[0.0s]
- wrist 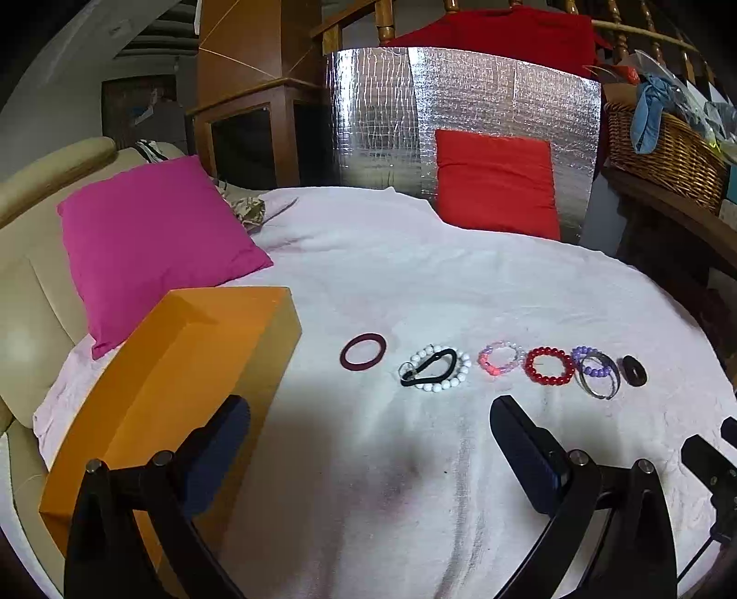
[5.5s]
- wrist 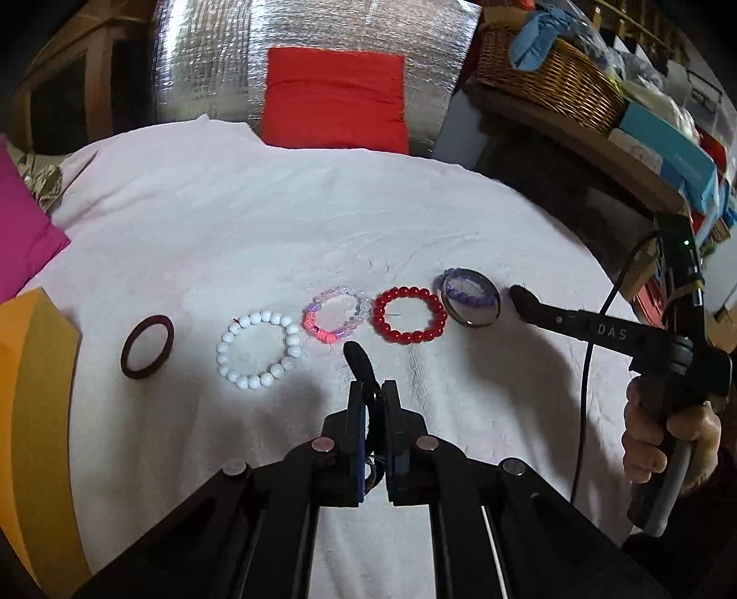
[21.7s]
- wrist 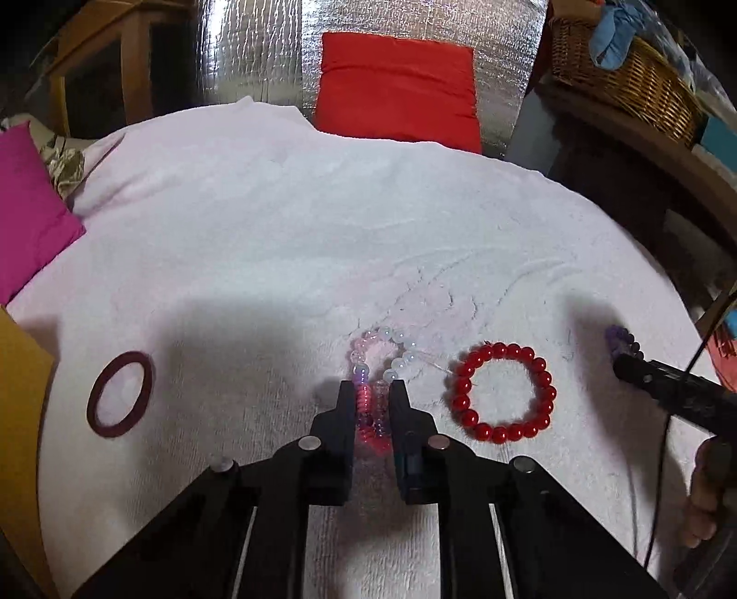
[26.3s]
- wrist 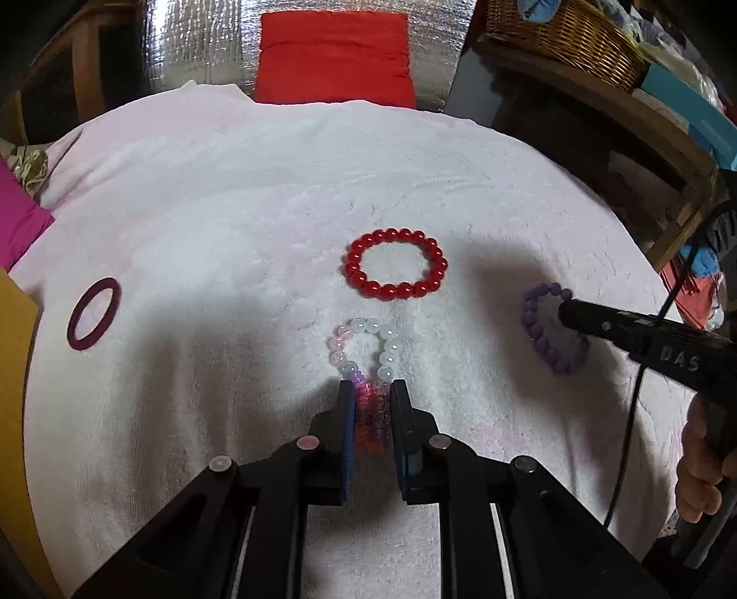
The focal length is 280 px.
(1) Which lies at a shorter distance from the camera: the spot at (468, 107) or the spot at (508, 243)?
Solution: In this photo, of the spot at (468, 107) and the spot at (508, 243), the one closer to the camera is the spot at (508, 243).
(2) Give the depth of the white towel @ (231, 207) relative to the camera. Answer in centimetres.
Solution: The white towel @ (231, 207) sits 19.3cm from the camera.
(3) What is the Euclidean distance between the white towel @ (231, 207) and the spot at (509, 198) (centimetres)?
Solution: The actual distance between the white towel @ (231, 207) and the spot at (509, 198) is close to 27.5cm.
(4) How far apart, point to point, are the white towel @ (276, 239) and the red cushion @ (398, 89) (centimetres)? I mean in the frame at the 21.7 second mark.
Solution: The segment joining the white towel @ (276, 239) and the red cushion @ (398, 89) has a length of 56.3cm.
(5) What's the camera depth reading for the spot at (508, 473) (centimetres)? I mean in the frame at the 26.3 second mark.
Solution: The distance from the camera to the spot at (508, 473) is 6.2cm.
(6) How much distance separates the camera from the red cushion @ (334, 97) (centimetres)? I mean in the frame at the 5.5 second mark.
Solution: The photo places the red cushion @ (334, 97) at a depth of 57.2cm.
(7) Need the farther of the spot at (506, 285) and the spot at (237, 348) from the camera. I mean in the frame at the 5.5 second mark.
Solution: Comparing the spot at (506, 285) with the spot at (237, 348), the object at greater depth is the spot at (506, 285).
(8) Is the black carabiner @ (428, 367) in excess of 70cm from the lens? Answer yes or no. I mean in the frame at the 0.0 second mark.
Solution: No
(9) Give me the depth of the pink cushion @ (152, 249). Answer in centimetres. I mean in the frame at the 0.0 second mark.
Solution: Along the camera's viewing axis, the pink cushion @ (152, 249) is 36.8cm out.
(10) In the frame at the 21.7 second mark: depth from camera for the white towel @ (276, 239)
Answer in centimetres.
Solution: The white towel @ (276, 239) sits 20.0cm from the camera.
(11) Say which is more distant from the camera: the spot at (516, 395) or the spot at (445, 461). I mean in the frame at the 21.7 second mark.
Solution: Out of the spot at (516, 395) and the spot at (445, 461), the one further from the camera is the spot at (516, 395).
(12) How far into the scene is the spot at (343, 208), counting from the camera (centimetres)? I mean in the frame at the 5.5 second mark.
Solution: Along the camera's viewing axis, the spot at (343, 208) is 33.3cm out.
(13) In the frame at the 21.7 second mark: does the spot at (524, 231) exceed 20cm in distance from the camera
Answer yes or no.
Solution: Yes
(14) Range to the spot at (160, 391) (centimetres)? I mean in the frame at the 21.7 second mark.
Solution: The spot at (160, 391) sits 11.8cm from the camera.
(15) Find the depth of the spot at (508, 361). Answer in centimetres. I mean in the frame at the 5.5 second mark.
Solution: The range from the camera to the spot at (508, 361) is 22.2cm.
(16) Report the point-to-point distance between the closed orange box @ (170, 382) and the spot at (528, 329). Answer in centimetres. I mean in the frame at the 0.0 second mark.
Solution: Going straight from the closed orange box @ (170, 382) to the spot at (528, 329) covers 45.1cm.
